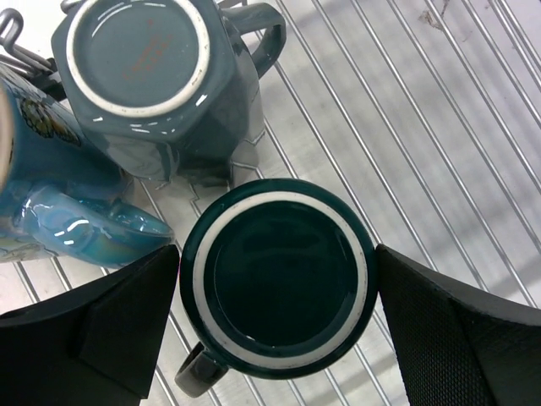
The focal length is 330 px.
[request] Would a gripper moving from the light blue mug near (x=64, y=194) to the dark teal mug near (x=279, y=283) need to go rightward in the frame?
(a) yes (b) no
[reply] (a) yes
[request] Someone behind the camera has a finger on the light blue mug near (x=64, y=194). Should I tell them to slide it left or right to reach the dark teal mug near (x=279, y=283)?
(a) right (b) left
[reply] (a) right
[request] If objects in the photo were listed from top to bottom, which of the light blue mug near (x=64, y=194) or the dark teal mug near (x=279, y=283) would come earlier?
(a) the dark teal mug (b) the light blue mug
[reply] (b) the light blue mug
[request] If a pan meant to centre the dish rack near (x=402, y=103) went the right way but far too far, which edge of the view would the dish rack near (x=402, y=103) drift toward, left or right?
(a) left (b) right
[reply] (a) left
